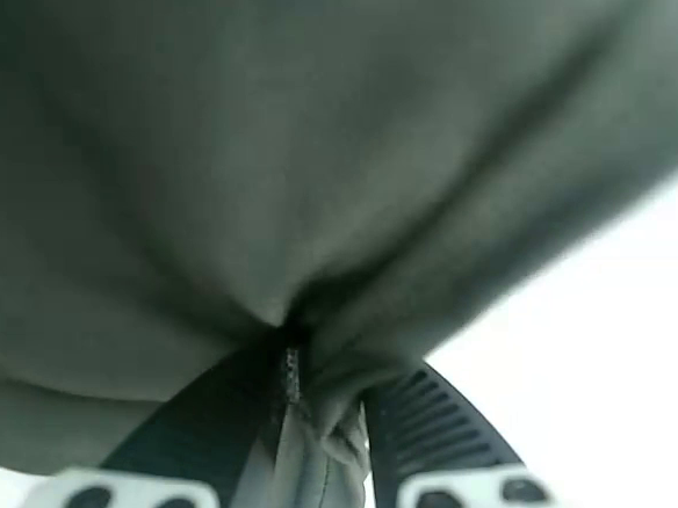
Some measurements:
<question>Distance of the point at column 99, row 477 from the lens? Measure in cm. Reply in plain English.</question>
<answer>Roughly 7.5 cm from the viewpoint.</answer>
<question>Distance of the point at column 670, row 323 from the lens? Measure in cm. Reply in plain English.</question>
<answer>Roughly 10.3 cm from the viewpoint.</answer>
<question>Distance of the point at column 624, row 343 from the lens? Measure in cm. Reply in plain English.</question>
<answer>Roughly 10.9 cm from the viewpoint.</answer>
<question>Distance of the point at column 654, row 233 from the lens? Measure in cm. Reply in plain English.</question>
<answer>Roughly 8.8 cm from the viewpoint.</answer>
